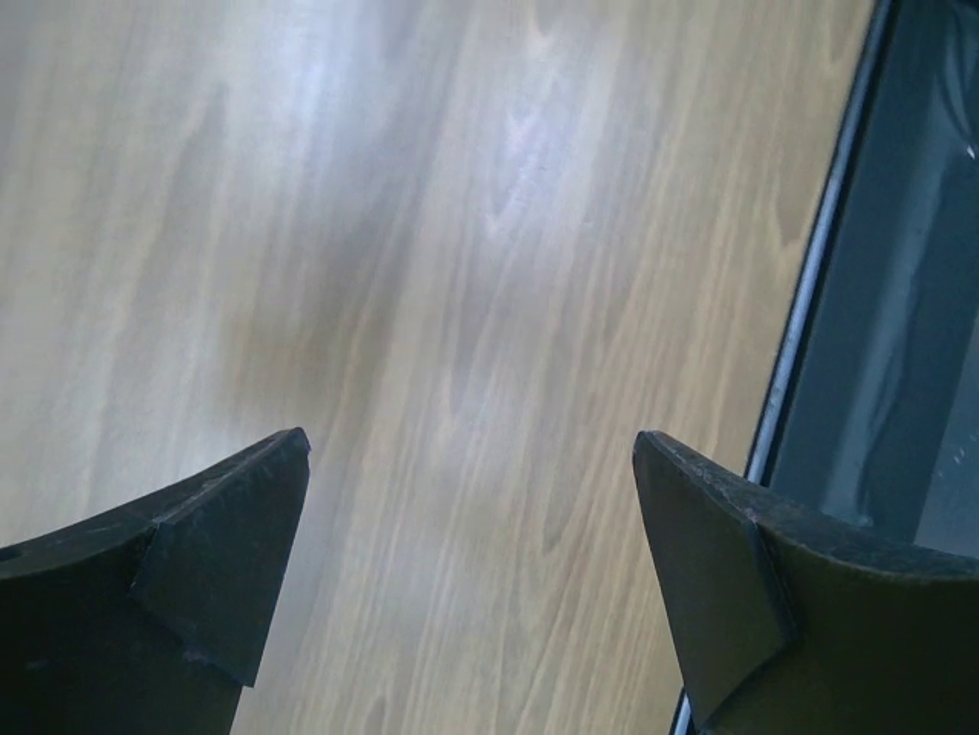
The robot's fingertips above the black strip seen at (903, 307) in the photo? No.
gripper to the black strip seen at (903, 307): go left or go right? The answer is right.
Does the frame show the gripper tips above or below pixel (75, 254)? The gripper tips appear below pixel (75, 254) in the frame.
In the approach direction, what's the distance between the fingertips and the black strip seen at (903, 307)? Approximately 18.3 cm.
